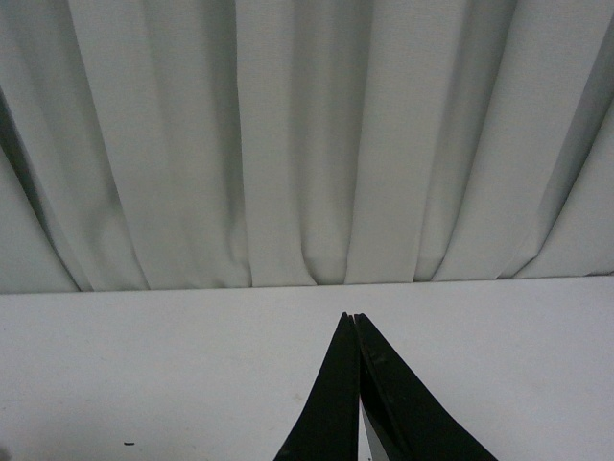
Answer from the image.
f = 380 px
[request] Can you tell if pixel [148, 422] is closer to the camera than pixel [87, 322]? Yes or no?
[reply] Yes
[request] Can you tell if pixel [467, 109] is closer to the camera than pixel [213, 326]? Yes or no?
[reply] Yes
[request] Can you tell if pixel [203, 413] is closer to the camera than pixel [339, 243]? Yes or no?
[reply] Yes
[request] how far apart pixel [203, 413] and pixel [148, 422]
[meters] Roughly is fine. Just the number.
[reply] 0.05
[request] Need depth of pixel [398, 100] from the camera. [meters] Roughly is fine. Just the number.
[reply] 0.36
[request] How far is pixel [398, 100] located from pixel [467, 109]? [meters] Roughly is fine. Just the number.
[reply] 0.09
